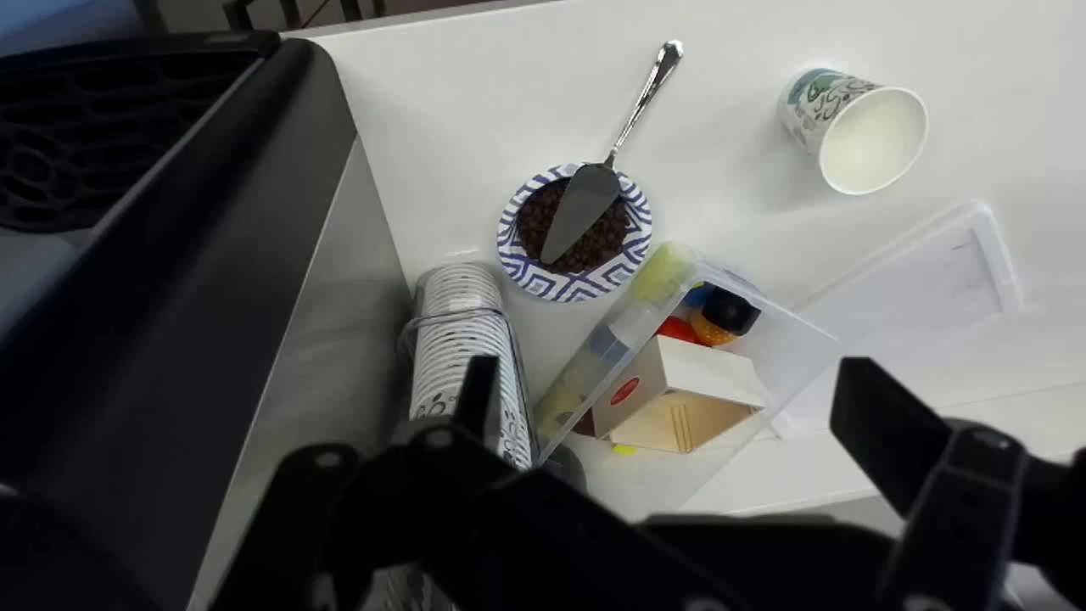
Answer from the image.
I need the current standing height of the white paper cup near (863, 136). 0.094 metres
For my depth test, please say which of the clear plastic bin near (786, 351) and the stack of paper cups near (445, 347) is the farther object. The clear plastic bin
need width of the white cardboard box 0.160 metres
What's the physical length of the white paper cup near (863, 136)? 0.121 metres
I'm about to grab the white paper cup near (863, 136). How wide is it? 0.086 metres
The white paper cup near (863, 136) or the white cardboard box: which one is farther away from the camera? The white cardboard box
